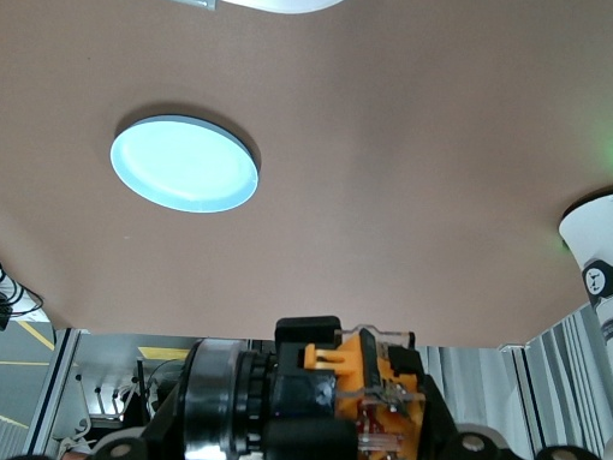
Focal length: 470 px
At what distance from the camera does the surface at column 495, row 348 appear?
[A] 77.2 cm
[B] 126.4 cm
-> [B]
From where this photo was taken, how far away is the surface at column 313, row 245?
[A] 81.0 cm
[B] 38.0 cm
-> [A]
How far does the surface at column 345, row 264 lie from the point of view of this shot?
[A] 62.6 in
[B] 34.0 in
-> [B]
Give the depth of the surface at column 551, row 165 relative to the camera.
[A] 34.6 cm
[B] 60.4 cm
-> [B]
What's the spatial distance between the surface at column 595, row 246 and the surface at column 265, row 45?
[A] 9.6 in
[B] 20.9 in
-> [B]
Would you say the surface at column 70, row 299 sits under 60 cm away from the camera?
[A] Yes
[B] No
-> [B]
